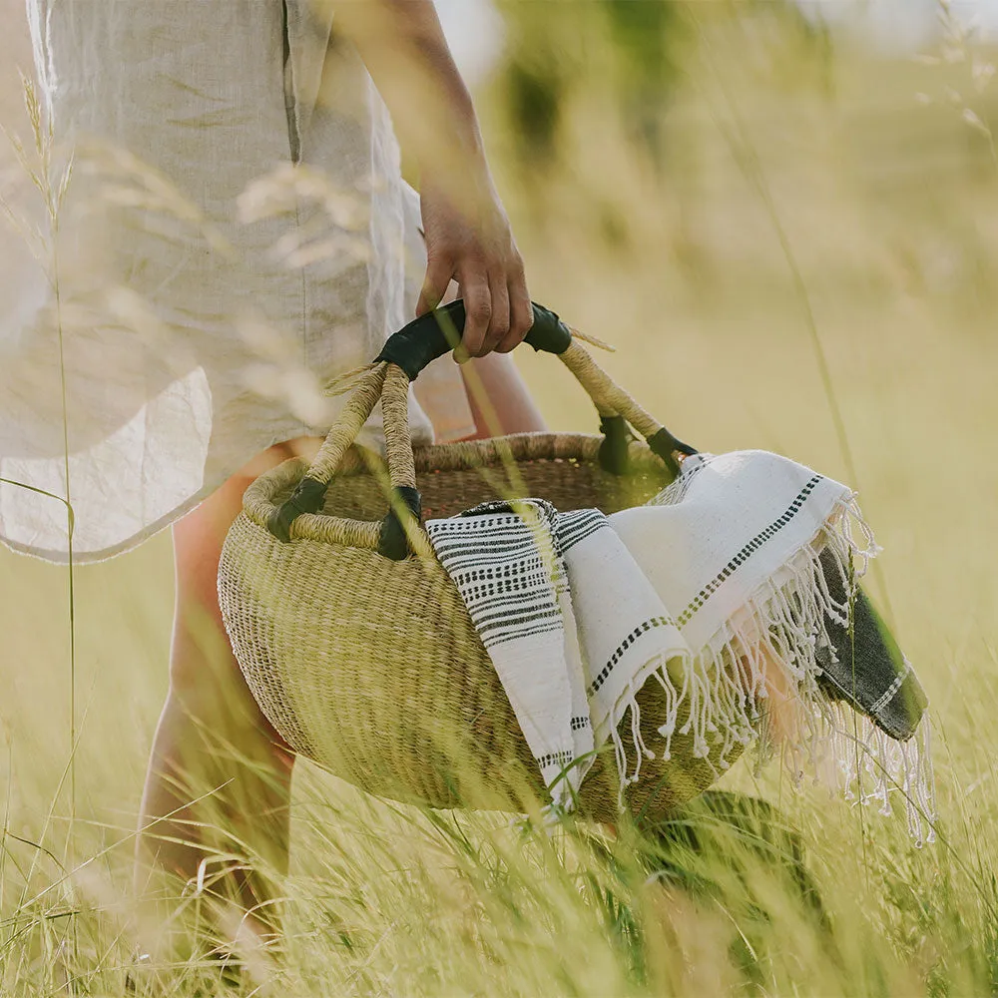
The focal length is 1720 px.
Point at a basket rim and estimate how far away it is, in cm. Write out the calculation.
Pixel: (425, 465)
Edges: (243, 510), (647, 444)
Span in the image = sqrt((647 - 243)^2 + (510 - 444)^2) = 409 px
Actual span: about 35.3 cm
Depth = focal length * actual span / span in the image = 1720 * 35.3 / 409 = 148.4 cm
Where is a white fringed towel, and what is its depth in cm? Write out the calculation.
Pixel: (670, 611)
Edges: (470, 611), (849, 611)
Span in the image = 849 - 470 = 379 px
Actual span: about 25.5 cm
Depth = focal length * actual span / span in the image = 1720 * 25.5 / 379 = 115.7 cm
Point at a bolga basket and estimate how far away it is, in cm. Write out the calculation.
Pixel: (402, 613)
Edges: (398, 796), (462, 305)
Span in the image = sqrt((462 - 398)^2 + (796 - 305)^2) = 495 px
Actual span: about 34.2 cm
Depth = focal length * actual span / span in the image = 1720 * 34.2 / 495 = 118.8 cm
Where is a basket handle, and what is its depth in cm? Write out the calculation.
Pixel: (396, 416)
Edges: (267, 521), (615, 383)
Span in the image = sqrt((615 - 267)^2 + (521 - 383)^2) = 374 px
Actual span: about 27.2 cm
Depth = focal length * actual span / span in the image = 1720 * 27.2 / 374 = 125.1 cm
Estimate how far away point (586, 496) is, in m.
1.545
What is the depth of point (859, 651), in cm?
120.8
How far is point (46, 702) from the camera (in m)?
1.851
